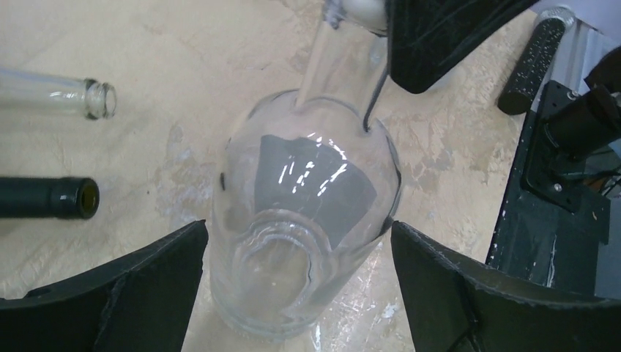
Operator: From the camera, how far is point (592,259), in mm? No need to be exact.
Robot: approximately 337 mm
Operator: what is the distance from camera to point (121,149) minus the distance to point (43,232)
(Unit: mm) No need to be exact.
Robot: approximately 41 mm
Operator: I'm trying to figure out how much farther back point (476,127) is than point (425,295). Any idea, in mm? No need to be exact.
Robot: approximately 285 mm
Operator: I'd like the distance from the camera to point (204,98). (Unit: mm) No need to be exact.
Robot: approximately 328 mm
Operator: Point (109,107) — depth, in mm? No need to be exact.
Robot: approximately 251 mm
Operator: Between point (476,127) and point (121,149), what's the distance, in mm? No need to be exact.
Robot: approximately 398 mm
